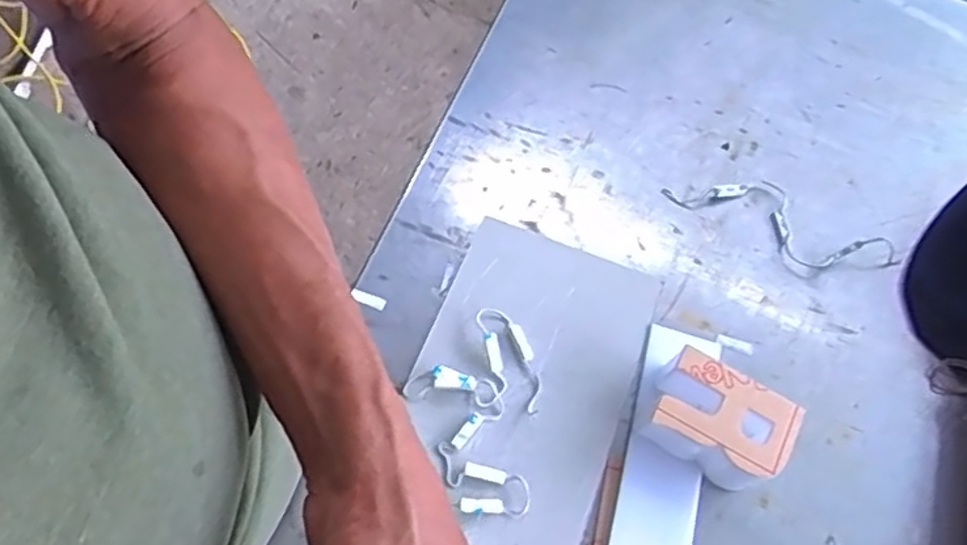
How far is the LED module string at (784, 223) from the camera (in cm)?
56.6
